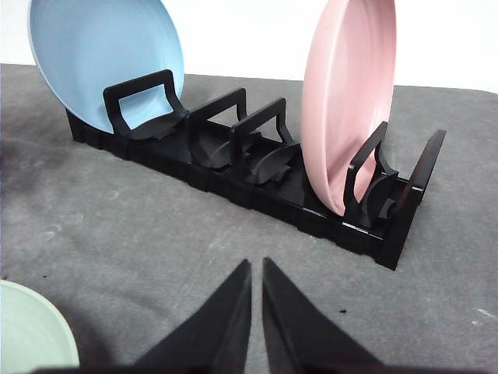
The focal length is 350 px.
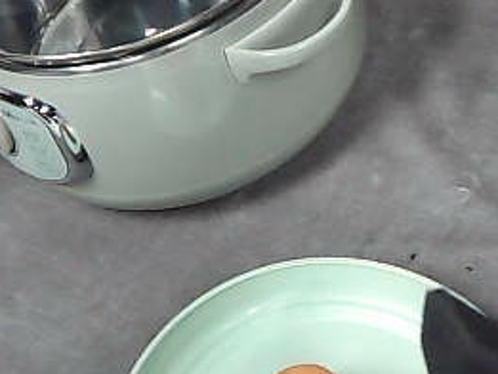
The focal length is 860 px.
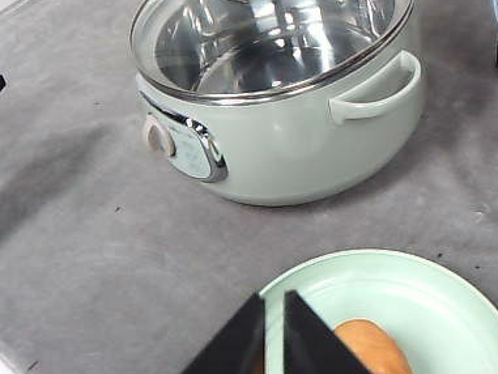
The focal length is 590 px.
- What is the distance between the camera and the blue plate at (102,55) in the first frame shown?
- Roughly 42.4 centimetres.
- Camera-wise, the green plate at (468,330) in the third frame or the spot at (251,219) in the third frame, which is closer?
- The green plate at (468,330) in the third frame.
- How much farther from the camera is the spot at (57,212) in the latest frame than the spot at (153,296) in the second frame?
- 9.6 centimetres.
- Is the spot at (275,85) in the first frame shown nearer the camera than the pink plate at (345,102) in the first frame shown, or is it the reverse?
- The pink plate at (345,102) in the first frame shown.
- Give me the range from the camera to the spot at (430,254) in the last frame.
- Roughly 45.3 centimetres.
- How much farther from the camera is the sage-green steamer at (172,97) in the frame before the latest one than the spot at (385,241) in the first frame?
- 15.1 centimetres.
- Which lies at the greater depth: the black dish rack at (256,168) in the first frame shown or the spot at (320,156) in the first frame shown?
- The black dish rack at (256,168) in the first frame shown.
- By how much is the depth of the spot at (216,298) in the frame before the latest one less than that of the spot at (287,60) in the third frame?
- 11.4 centimetres.
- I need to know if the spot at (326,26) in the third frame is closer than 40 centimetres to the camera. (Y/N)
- N.
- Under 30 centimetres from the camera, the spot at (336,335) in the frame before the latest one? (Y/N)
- N.
